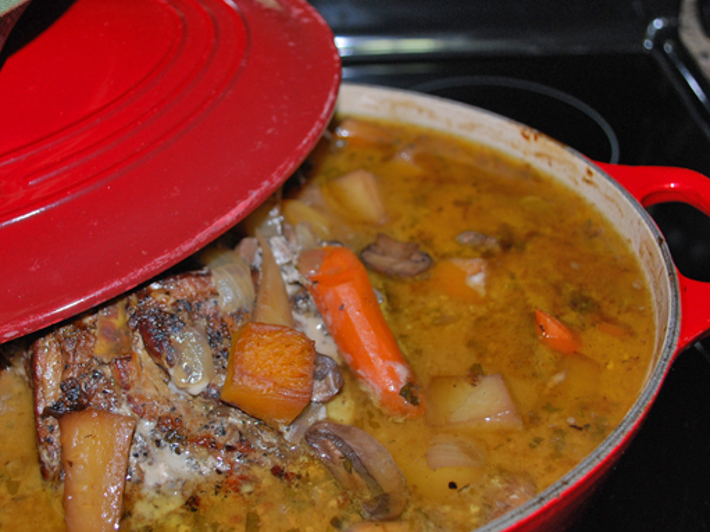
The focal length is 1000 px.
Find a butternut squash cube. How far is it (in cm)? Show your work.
Pixel: (270, 372)
Opposite edges: (268, 422), (271, 324)
Apparent span = sqrt((271 - 268)^2 + (422 - 324)^2) = 98 px
Real span: about 4.0 cm
Depth = focal length * real span / apparent span = 1000 * 4.0 / 98 = 40.8 cm
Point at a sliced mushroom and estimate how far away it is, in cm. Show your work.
Pixel: (360, 467)
Opposite edges: (317, 422), (403, 510)
Apparent span = sqrt((403 - 317)^2 + (510 - 422)^2) = 123 px
Real span: about 4.9 cm
Depth = focal length * real span / apparent span = 1000 * 4.9 / 123 = 39.8 cm
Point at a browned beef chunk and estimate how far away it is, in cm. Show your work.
Pixel: (142, 377)
Opposite edges: (31, 352), (286, 443)
Apparent span = sqrt((286 - 31)^2 + (443 - 352)^2) = 271 px
Real span: about 11.1 cm
Depth = focal length * real span / apparent span = 1000 * 11.1 / 271 = 41.0 cm
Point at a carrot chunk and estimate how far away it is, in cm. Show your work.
Pixel: (360, 328)
Opposite edges: (317, 249), (410, 416)
Apparent span = sqrt((410 - 317)^2 + (416 - 249)^2) = 191 px
Real span: about 8.3 cm
Depth = focal length * real span / apparent span = 1000 * 8.3 / 191 = 43.5 cm
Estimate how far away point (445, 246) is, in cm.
49.5
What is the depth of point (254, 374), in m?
0.402
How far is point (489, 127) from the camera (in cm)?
53.2
